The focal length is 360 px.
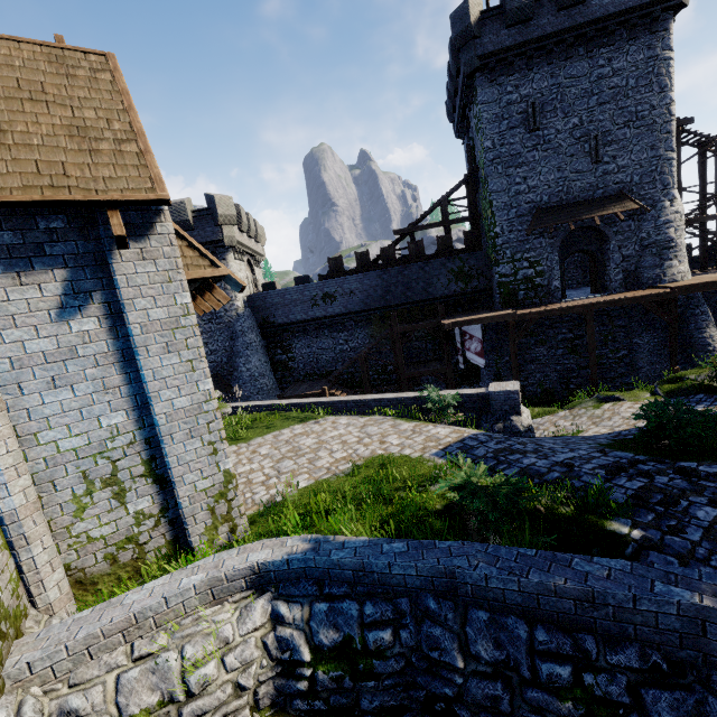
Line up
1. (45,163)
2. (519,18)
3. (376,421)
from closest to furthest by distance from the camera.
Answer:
1. (45,163)
2. (376,421)
3. (519,18)

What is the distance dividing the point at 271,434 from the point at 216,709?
8.00 metres

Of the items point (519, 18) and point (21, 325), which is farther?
point (519, 18)

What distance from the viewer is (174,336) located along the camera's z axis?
19.2 feet

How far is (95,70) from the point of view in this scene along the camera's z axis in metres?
6.27

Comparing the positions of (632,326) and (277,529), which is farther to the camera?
(632,326)

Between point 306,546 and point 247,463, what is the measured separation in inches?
212

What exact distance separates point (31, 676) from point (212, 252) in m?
24.3

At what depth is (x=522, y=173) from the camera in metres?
21.3

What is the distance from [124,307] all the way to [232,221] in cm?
2155

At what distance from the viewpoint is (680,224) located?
20266mm

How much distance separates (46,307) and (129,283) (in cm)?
111

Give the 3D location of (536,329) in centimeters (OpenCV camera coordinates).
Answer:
(1112, -179, 2245)

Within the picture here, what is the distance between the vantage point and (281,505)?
23.6ft

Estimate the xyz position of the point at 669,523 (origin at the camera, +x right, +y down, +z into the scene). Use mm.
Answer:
(4492, 2388, 5180)

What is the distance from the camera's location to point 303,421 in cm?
1282

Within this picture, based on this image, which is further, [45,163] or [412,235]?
[412,235]

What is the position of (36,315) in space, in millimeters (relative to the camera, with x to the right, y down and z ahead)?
(-4583, -614, 5102)

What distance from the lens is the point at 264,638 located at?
15.3 ft

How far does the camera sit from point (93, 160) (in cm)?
528

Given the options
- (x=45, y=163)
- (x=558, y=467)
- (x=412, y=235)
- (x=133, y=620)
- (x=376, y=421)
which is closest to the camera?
(x=133, y=620)

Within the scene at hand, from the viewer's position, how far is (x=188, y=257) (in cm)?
641

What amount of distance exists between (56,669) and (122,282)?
4.95m
